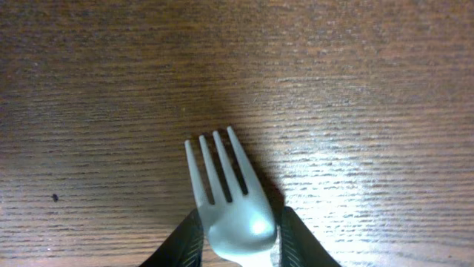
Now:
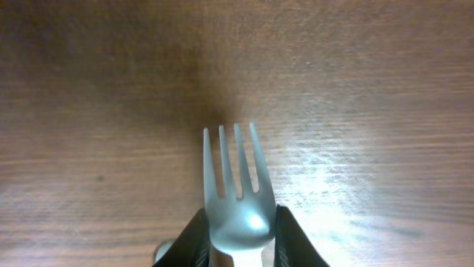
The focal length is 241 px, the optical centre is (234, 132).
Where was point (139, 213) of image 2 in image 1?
[109, 244]
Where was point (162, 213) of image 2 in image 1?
[140, 245]
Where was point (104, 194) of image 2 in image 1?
[59, 219]
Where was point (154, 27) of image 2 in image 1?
out of view
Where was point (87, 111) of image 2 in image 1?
[28, 102]
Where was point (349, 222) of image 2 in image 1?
[392, 255]
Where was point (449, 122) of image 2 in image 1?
out of view
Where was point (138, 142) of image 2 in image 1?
[104, 146]
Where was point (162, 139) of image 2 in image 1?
[138, 143]
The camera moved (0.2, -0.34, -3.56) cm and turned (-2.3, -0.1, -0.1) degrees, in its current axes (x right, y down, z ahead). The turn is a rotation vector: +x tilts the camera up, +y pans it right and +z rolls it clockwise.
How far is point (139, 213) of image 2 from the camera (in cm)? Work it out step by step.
Same point in image 1: (109, 244)
Lens distortion: small
With the camera's turn undone = (109, 244) rotated by (2.3, 0.1, 0.1) degrees = (112, 232)
Disparity in x = 112 - 139 = -27 px
Pixels from centre = 112 - 234 = -122 px
Depth = (focal length * move right - pixels from centre * move ahead) / disparity = (241 * 0.2 - (-122) * (-3.56)) / (-27) = (48.2 - 434.32) / (-27) = -386.12 / (-27) = 14.3 cm
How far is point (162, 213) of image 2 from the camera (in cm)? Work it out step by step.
Same point in image 1: (140, 245)
Lens distortion: small
With the camera's turn undone = (140, 245) rotated by (2.3, 0.1, 0.1) degrees = (142, 233)
Disparity in x = 142 - 162 = -20 px
Pixels from centre = 142 - 234 = -92 px
Depth = (focal length * move right - pixels from centre * move ahead) / disparity = (241 * 0.2 - (-92) * (-3.56)) / (-20) = (48.2 - 327.52) / (-20) = -279.32 / (-20) = 14.0 cm
